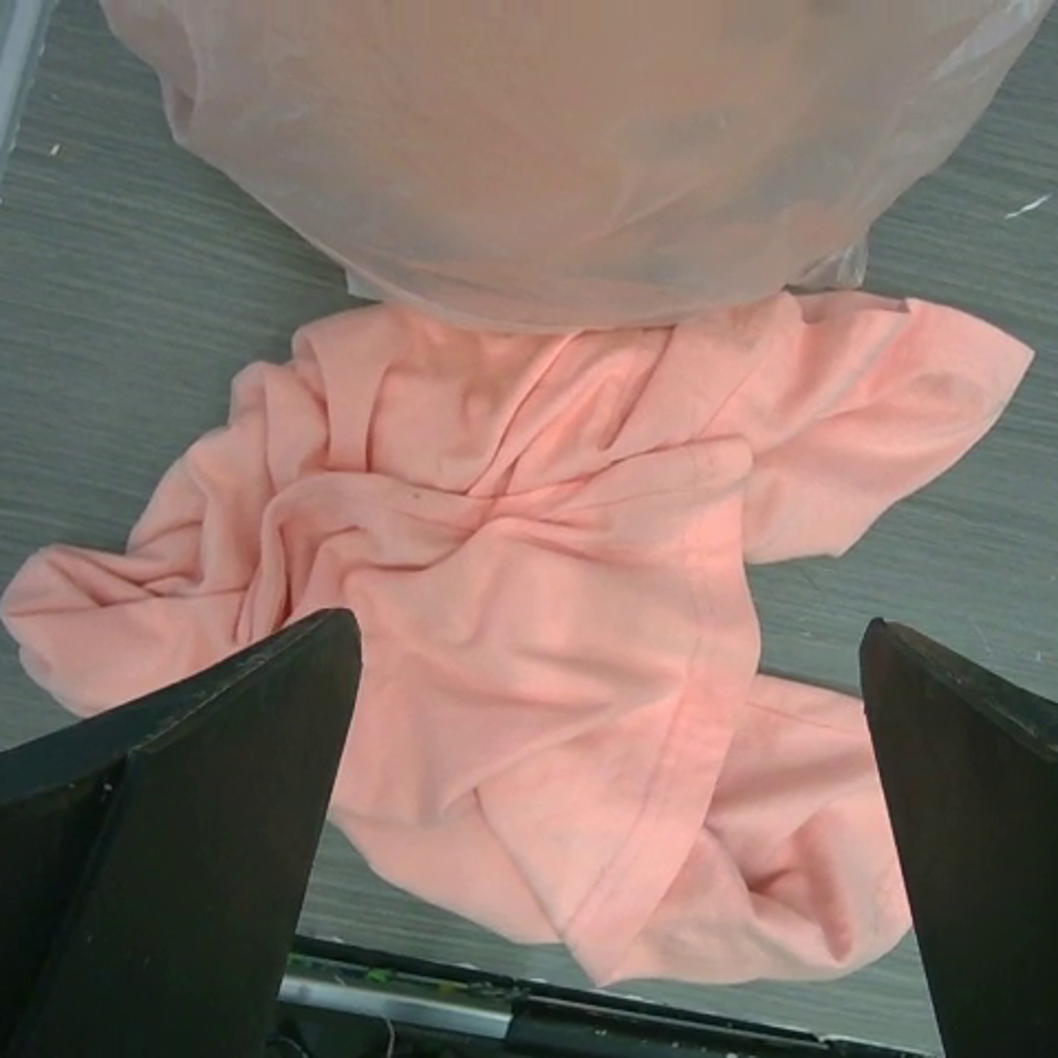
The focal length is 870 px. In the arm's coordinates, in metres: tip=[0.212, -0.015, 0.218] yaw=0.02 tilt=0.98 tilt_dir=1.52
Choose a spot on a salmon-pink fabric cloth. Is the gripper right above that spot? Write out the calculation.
Salmon-pink fabric cloth: at (534, 512)
Going straight down, the gripper lands at: (563, 620)
Offset right in the picture: about -0.011 m
Offset up in the picture: about 0.040 m
Picture right, in the arm's axes = (cos(yaw), sin(yaw)) = (cos(0.02), sin(0.02)) = (1.000, 0.020)
Picture up, in the arm's axes = (-sin(yaw), cos(yaw)) = (-0.020, 1.000)
Move = offset right * picture right + offset up * picture up = -0.011 * (1.000, 0.020) + 0.040 * (-0.020, 1.000) = (-0.012, 0.040) m
Goal = tip + move = (0.212, -0.015) + (-0.012, 0.040) = (0.200, 0.025) m
Length of the move = sqrt((-0.012)^2 + 0.040^2) = 0.042 m
Lined up (within 0.02 m)? 0.042 >= 0.02, so no
